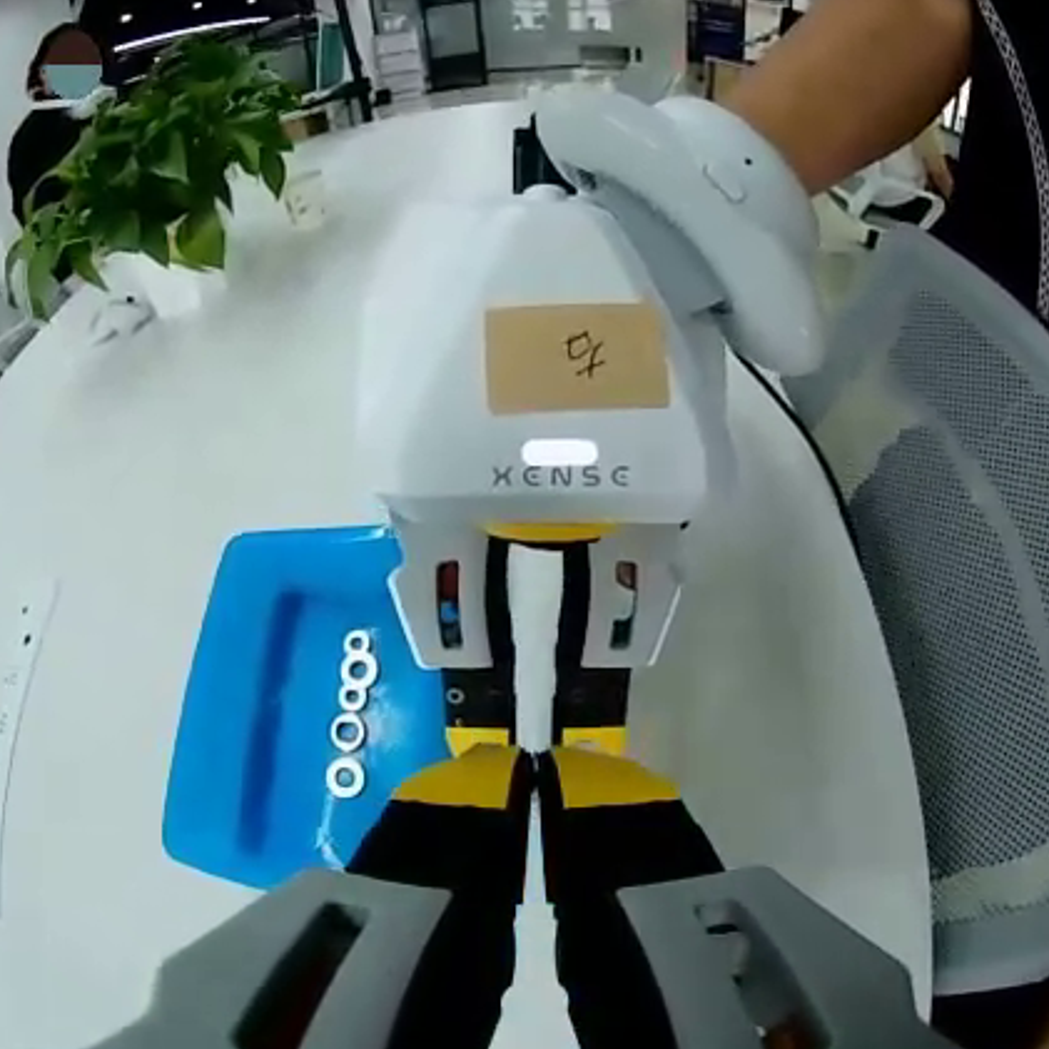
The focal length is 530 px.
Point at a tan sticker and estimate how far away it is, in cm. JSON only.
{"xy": [556, 357], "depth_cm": 6.9}
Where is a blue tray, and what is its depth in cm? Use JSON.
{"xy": [257, 818], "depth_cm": 19.8}
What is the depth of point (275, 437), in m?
0.364
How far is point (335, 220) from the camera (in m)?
0.650
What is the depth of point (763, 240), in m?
0.063
